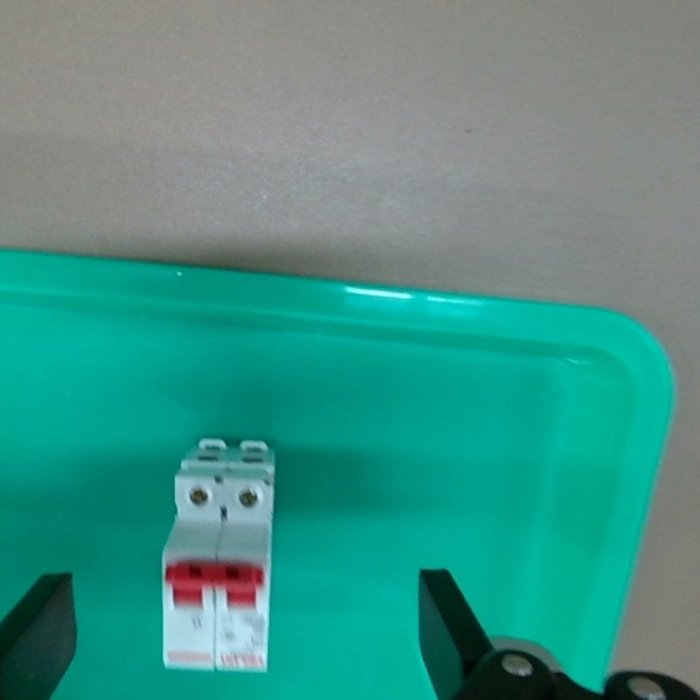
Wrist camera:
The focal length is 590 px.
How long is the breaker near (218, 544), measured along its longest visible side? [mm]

86 mm.

